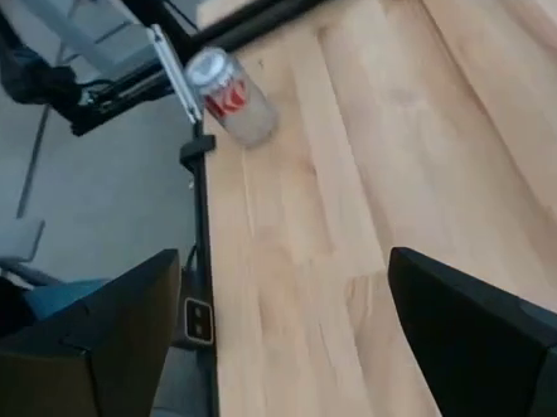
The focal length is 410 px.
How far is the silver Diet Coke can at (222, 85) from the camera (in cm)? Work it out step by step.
Actual size ≈ 13.2 cm
Opposite edges: (197, 53), (264, 139)
Size in the image = sqrt((264 - 197)^2 + (139 - 53)^2) = 109 px
Distance from the camera = focal length * actual size / size in the image = 410 * 13.2 / 109 = 49.7 cm
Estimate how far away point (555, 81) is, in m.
0.388
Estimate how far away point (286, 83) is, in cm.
56.4
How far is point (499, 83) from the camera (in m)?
0.413
